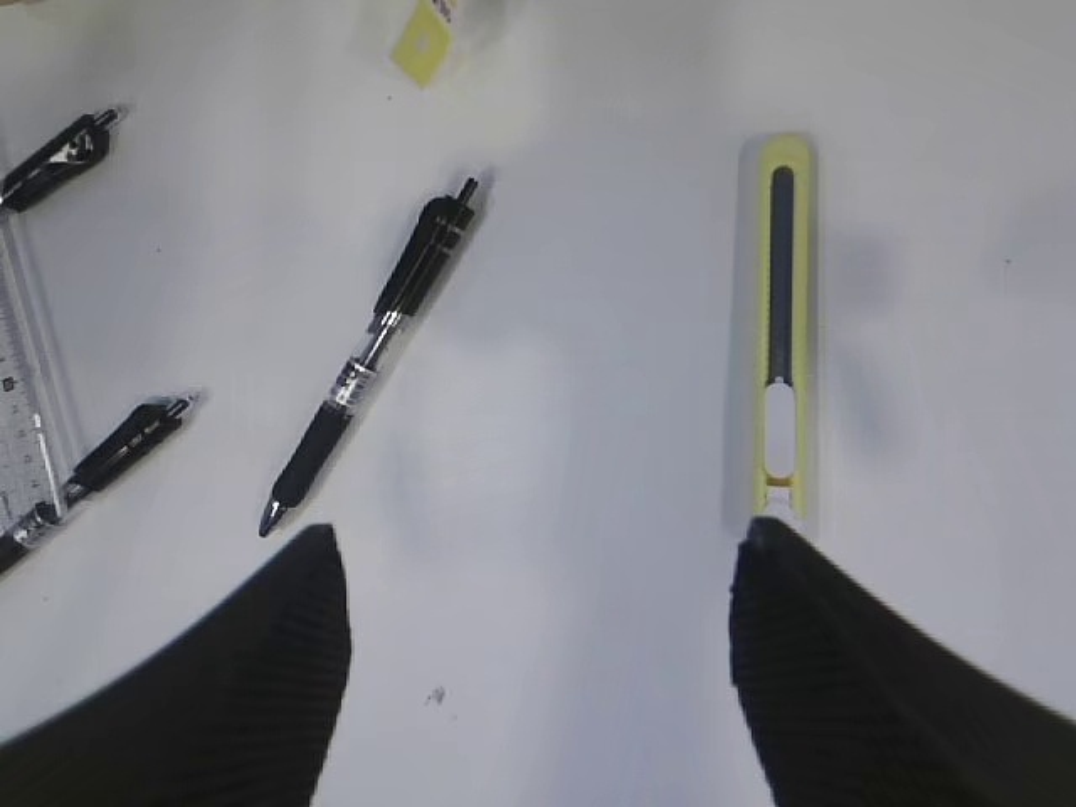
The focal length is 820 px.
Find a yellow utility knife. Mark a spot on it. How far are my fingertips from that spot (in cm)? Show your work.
Where the fingertips would meet: at (532, 544), depth ≈ 12.1 cm
Yellow utility knife: at (785, 163), depth ≈ 25.1 cm
Ahead = object depth − fingertip depth = 25.1 − 12.1 = 13.0 cm
Right of the fingertips ≈ 7.6 cm
Down from the fingertips ≈ -8.8 cm
Straight-line distance = √(ahead² + right² + down²) = √(13.0² + 7.6² + (-8.8)²) = 17.4 cm
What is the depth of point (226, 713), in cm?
7.8
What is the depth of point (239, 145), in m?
0.308
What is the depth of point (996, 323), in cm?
24.1
